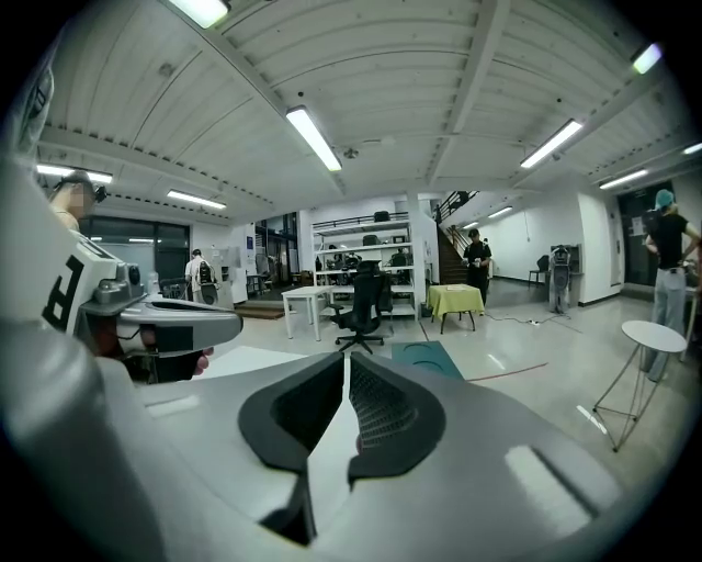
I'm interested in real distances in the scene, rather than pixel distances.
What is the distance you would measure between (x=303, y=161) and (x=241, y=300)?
13.943 ft

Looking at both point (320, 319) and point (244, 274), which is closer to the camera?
point (320, 319)

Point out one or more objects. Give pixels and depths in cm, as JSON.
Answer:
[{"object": "teal lid", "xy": [421, 352], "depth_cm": 41.0}]

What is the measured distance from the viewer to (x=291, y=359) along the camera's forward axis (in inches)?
21.74

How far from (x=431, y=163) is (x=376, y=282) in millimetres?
2538

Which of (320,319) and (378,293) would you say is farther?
(320,319)

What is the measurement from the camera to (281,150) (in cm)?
204.0

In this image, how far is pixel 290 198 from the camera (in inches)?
150.00

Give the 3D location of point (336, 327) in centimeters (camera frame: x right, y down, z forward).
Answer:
(-24.1, 96.6, 289.8)

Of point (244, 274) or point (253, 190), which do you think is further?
point (244, 274)

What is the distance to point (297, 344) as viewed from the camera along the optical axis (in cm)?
233.2

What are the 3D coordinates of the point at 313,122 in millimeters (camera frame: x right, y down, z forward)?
(-357, -1491, 1265)

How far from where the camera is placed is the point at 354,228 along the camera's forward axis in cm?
323.7

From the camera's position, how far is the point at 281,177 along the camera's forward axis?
278.0 cm

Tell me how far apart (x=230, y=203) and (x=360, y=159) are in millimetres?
3302

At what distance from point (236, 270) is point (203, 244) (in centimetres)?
122.9

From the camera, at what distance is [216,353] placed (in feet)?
6.446

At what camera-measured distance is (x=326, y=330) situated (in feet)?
9.142
